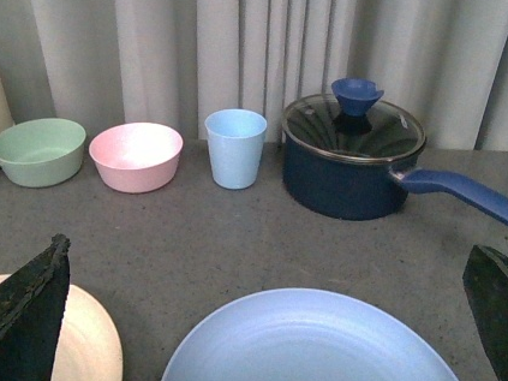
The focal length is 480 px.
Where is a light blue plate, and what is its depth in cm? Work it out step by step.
Location: (320, 368)
Opposite edges: (169, 361), (443, 361)
Apparent size = 443 − 169 = 274 px
Actual size ≈ 20.7 cm
Distance from the camera = focal length × actual size / apparent size = 480 × 20.7 / 274 = 36.3 cm
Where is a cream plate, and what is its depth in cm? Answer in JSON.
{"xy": [84, 350], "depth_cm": 37.5}
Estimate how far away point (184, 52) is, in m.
0.662
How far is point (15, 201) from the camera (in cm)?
57.1
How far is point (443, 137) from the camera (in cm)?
69.8
